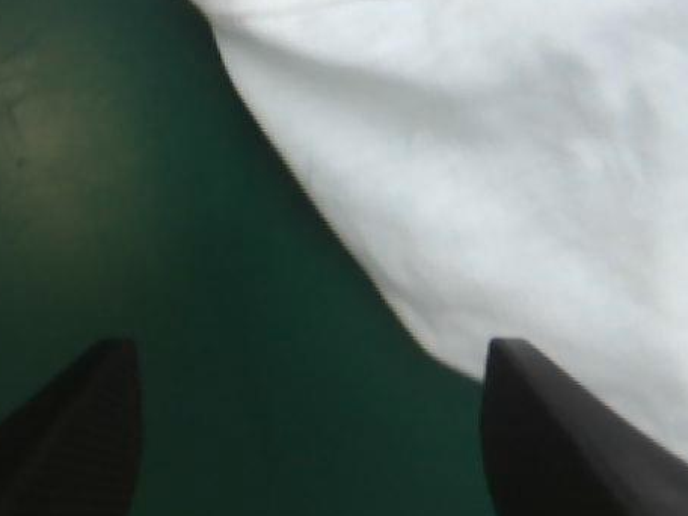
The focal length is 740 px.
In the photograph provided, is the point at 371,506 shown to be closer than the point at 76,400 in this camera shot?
No

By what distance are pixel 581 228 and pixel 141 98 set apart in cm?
10.5

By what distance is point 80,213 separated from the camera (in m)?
0.174

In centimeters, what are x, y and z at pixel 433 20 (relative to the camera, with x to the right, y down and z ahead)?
(1.9, -5.1, 15.7)

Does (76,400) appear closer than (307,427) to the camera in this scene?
Yes

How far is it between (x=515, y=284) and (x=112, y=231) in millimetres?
96

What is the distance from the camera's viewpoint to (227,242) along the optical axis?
17.8cm

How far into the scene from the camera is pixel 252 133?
168mm

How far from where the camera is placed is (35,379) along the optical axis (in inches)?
7.55

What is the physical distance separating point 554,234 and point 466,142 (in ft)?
0.100

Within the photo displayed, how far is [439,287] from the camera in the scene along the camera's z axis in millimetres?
179

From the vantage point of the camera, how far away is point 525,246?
17.6 centimetres

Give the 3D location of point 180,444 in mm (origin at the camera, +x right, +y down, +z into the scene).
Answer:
(-43, 49, 200)

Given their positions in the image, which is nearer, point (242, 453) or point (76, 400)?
point (76, 400)

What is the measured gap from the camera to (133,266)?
0.180 metres

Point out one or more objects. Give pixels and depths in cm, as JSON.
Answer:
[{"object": "T-shirt", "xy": [527, 97], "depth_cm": 16.4}]

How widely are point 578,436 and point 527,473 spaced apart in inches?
0.62

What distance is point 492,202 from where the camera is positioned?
6.82 inches
